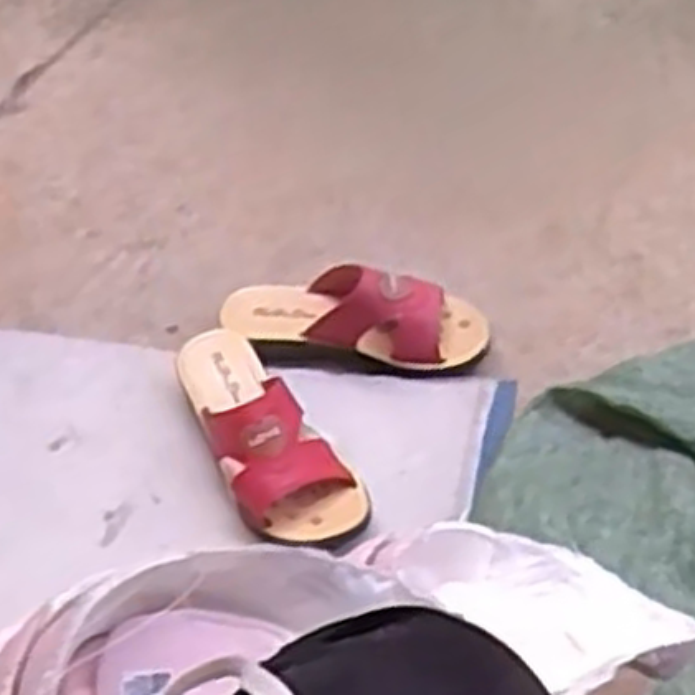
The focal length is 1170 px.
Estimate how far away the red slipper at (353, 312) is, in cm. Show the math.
Opposite edges: (229, 295), (489, 345)
Real size across the line of sight ≈ 22.2 cm
Apparent size = sqrt((489 - 229)^2 + (345 - 295)^2) = 265 px
Depth = focal length * real size / apparent size = 1170 * 22.2 / 265 = 98.0 cm
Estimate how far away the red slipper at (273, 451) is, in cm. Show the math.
Opposite edges: (184, 345), (339, 545)
Real size across the line of sight ≈ 19.8 cm
Apparent size = sqrt((339 - 184)^2 + (545 - 345)^2) = 253 px
Depth = focal length * real size / apparent size = 1170 * 19.8 / 253 = 91.6 cm
